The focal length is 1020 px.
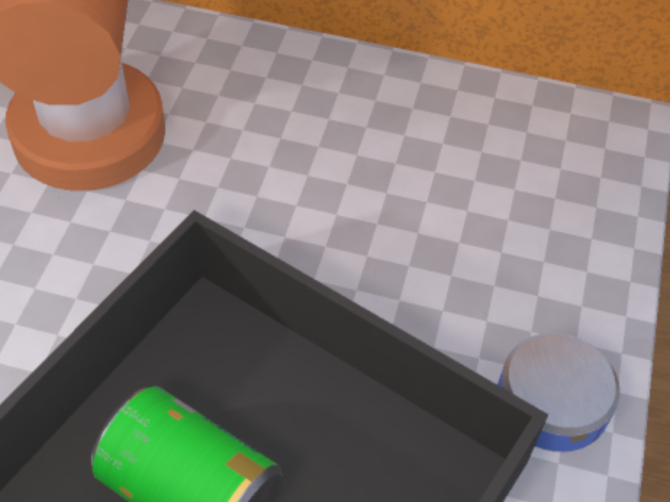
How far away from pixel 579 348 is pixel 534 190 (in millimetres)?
185

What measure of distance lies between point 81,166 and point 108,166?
0.070 ft

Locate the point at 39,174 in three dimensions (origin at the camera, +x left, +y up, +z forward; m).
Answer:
(0.251, 0.065, 0.864)

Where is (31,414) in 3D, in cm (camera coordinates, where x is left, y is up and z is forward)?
(20.8, -11.1, 69.1)

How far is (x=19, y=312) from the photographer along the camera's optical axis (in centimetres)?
79.8

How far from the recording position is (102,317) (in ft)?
2.33

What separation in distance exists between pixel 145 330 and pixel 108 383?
0.05 meters

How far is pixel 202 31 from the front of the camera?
3.286 ft

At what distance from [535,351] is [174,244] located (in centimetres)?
27.8

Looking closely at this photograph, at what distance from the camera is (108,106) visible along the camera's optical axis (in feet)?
2.78

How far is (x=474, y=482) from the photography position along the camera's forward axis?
2.373 ft

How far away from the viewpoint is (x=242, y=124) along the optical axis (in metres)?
0.93

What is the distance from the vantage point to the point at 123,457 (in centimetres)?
65.4

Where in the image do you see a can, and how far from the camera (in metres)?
[563, 388], 0.735 metres

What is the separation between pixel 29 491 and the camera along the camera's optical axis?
707mm
